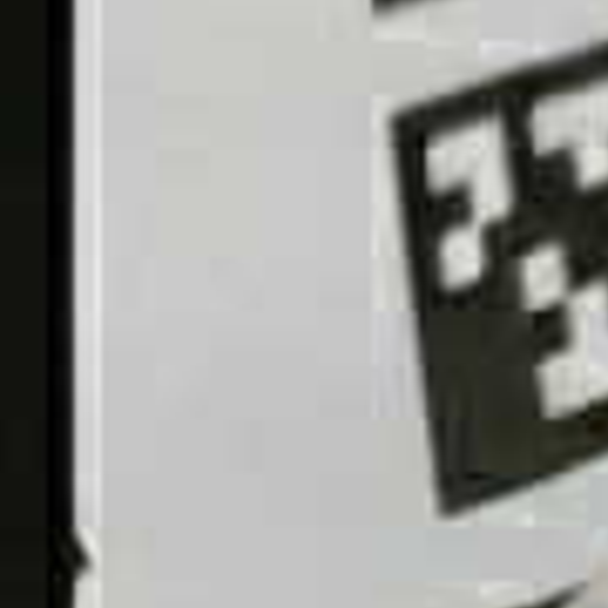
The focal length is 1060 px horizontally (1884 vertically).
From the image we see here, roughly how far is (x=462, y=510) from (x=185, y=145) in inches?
2.53

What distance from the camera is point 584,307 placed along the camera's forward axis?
0.533 feet

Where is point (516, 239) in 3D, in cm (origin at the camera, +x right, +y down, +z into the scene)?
(3.4, -0.6, 17.0)

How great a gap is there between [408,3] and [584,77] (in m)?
0.033

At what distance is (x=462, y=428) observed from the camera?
0.520 feet

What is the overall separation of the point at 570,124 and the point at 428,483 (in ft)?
0.152

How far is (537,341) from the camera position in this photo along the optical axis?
16.2cm

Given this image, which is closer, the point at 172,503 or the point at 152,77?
the point at 172,503

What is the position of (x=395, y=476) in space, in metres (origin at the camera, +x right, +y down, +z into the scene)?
(0.013, 0.014, 0.158)

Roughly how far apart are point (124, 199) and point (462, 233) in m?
0.057

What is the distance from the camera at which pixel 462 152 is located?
0.586 ft

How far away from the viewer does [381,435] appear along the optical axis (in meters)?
0.161

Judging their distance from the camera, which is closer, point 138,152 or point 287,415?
point 287,415

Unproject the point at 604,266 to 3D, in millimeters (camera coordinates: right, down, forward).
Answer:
(47, -4, 165)

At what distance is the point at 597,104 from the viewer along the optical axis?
177 mm

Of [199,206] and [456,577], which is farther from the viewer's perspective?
[199,206]

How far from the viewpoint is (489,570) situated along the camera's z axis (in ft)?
0.490

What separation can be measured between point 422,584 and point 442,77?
0.057 meters

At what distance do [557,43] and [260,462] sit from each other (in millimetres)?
67

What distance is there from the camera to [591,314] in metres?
0.162

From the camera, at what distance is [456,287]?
168mm
